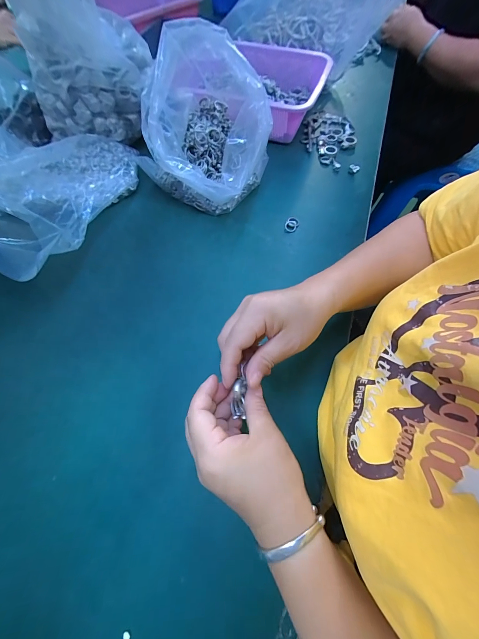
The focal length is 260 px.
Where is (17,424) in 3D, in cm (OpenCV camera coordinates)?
(-26.2, 12.4, 31.0)

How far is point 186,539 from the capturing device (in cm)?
25.9

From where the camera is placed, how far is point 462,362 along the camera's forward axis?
153 mm

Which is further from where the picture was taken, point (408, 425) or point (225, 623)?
point (225, 623)

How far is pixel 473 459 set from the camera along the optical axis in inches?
5.07

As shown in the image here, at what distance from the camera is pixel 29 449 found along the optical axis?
0.296 m

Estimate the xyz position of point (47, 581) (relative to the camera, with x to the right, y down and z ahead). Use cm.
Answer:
(-17.7, 24.2, 24.3)

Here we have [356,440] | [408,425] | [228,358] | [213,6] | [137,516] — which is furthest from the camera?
[213,6]

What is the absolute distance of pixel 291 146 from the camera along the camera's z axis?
1.744ft

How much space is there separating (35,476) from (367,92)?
896mm

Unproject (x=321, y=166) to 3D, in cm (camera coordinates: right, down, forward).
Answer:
(15.8, -29.7, 50.9)

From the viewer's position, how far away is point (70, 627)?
232 millimetres

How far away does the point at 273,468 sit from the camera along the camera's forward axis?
185 millimetres

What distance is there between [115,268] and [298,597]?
41.0 centimetres

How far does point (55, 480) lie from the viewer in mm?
279

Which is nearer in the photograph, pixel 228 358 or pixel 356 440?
pixel 356 440

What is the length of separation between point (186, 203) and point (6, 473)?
1.464 feet

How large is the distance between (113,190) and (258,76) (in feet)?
1.229

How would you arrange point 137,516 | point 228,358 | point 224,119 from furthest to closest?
point 224,119 → point 137,516 → point 228,358

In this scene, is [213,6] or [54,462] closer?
[54,462]

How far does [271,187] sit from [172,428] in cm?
43.4

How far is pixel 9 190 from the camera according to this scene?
1.143ft

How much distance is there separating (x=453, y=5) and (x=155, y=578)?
1.071 metres
